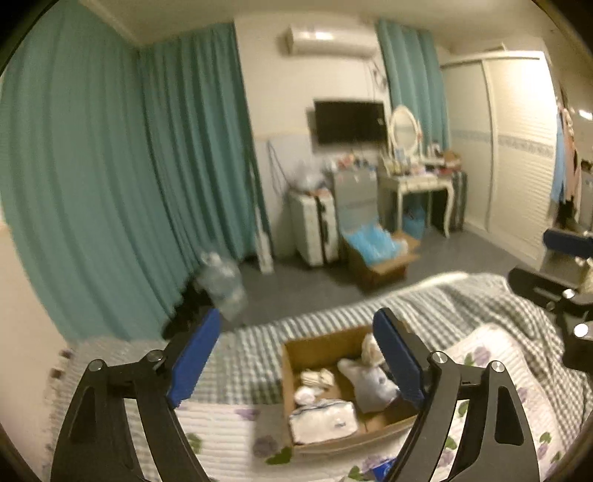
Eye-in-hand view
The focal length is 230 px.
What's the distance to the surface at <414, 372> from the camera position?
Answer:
6.7 centimeters
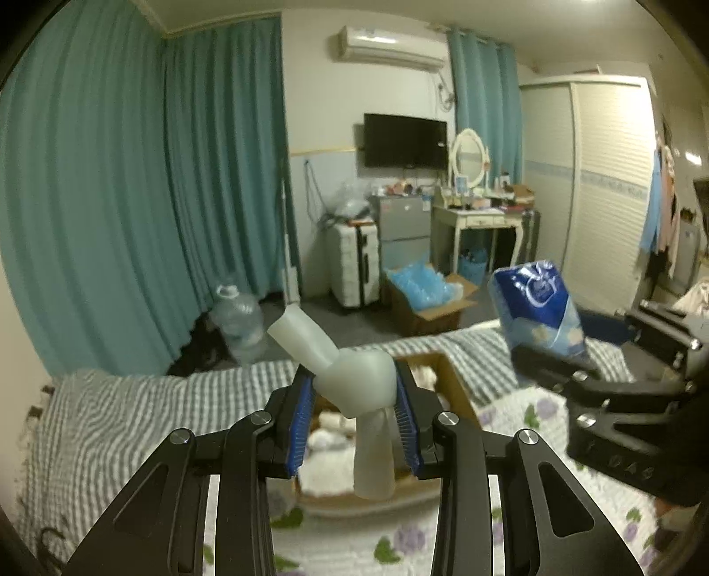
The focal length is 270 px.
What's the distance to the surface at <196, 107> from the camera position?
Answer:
140.9 centimeters
